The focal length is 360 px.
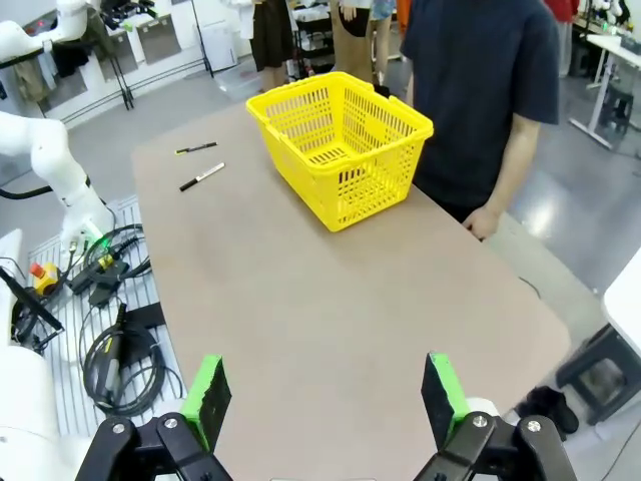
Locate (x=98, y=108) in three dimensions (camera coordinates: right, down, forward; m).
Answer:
(-2.641, -1.672, 3.556)

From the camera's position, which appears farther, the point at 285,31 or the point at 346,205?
the point at 285,31

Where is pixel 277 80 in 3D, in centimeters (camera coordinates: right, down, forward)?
(-31.8, -126.8, 253.5)

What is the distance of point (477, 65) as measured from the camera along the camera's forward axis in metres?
0.66

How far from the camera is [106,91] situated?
11.423 ft

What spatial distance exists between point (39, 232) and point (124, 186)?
834mm

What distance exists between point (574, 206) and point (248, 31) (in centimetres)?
243.5

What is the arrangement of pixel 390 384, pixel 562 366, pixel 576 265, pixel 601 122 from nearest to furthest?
pixel 390 384
pixel 562 366
pixel 576 265
pixel 601 122

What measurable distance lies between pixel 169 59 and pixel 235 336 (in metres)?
4.24

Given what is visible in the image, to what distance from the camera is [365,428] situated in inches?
18.47

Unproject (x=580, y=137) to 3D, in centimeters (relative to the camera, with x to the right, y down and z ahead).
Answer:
(226.5, -96.8, 249.2)

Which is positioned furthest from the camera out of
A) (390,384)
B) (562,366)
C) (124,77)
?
(124,77)

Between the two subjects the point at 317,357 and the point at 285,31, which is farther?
the point at 285,31

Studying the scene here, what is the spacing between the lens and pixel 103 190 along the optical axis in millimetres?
2484

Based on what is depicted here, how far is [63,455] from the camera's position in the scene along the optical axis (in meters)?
0.31

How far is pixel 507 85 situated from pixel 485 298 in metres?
0.46

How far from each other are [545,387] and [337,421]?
46.13 inches

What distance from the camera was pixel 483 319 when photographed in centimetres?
55.9

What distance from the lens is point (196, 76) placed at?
3.84 m

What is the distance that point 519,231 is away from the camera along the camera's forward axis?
6.122 feet

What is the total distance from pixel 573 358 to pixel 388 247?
1.30 m

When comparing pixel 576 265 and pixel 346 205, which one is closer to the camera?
pixel 346 205

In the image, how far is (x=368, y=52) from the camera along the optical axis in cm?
209.3
